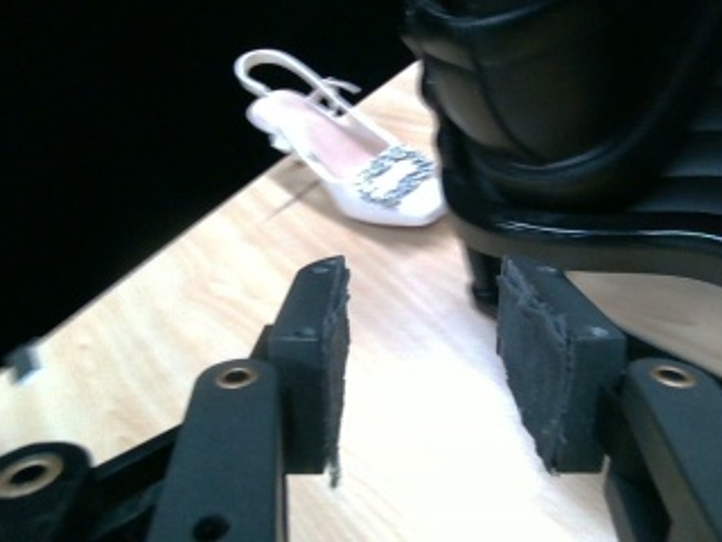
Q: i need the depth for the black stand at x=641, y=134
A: It's roughly 17.0 cm from the lens.
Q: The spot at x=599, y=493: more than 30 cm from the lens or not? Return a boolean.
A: False
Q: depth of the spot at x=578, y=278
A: It's about 29.4 cm away.
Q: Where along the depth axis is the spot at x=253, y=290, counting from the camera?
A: Somewhere near 39.8 cm.
